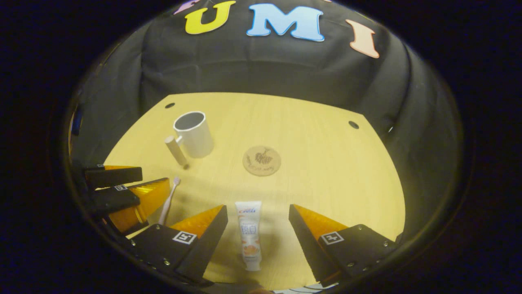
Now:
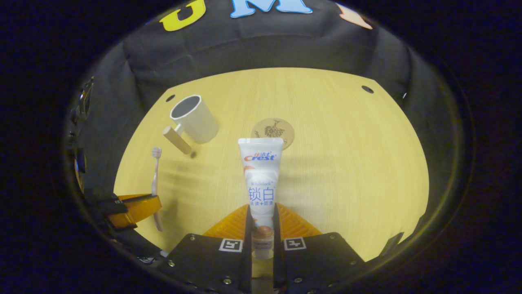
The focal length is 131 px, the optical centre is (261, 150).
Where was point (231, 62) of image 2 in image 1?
[234, 83]
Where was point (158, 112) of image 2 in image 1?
[155, 116]
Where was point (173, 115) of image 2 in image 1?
[177, 126]
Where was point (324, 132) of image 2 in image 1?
[307, 162]
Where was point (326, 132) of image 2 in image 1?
[309, 163]
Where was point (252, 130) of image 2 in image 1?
[244, 154]
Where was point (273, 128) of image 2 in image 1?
[263, 155]
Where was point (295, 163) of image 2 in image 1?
[278, 186]
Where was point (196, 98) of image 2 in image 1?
[201, 115]
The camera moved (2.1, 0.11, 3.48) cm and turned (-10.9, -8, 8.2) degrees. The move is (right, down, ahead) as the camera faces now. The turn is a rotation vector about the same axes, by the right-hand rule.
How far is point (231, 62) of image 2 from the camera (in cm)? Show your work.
Match in image 1: (234, 83)
Lens distortion: too large to triangulate
Depth by eye ≈ 49.9 cm
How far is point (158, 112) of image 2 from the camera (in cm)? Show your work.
Match in image 1: (155, 116)
Lens distortion: too large to triangulate
Depth by eye ≈ 45.1 cm
